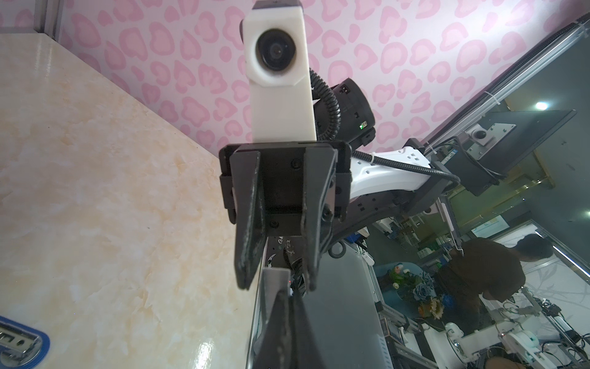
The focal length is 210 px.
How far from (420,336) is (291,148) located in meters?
1.021

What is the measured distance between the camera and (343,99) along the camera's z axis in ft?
0.735

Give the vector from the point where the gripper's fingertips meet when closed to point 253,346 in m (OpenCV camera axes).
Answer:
(-0.062, 0.234, 0.293)

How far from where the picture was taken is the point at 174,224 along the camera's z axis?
0.434 metres

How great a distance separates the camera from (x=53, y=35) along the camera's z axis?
0.537 meters

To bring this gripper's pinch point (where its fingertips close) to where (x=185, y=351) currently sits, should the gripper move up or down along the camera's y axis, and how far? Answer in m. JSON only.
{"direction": "down", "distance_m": 0.194}

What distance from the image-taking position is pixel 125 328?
0.957 ft

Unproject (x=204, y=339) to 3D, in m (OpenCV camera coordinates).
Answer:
(-0.140, 0.245, 0.348)

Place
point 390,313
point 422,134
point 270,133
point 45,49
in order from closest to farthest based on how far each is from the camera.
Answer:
1. point 270,133
2. point 45,49
3. point 422,134
4. point 390,313

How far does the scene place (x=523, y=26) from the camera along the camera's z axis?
0.523 metres

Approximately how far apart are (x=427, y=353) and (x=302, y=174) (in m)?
0.992

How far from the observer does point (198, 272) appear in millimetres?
409

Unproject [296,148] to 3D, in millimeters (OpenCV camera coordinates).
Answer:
(6, -23, 141)

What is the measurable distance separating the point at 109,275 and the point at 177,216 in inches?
6.10

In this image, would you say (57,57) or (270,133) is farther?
(57,57)

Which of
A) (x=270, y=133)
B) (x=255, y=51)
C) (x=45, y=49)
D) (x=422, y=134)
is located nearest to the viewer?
(x=255, y=51)

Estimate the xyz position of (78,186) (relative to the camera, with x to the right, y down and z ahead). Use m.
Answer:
(-0.364, 0.004, 0.358)

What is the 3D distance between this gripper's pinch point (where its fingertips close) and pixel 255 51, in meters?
0.124

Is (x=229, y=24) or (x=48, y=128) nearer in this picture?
(x=48, y=128)

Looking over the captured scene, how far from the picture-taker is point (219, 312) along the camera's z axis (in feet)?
1.283

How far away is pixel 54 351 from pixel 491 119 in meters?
1.054

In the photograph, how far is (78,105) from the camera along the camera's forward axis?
451 millimetres

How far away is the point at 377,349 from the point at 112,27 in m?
1.132

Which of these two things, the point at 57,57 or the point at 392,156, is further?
the point at 57,57

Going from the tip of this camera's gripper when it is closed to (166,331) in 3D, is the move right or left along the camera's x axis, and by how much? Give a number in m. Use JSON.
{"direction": "left", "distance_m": 0.188}

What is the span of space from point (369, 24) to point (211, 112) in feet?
1.650

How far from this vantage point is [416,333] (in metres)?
0.813
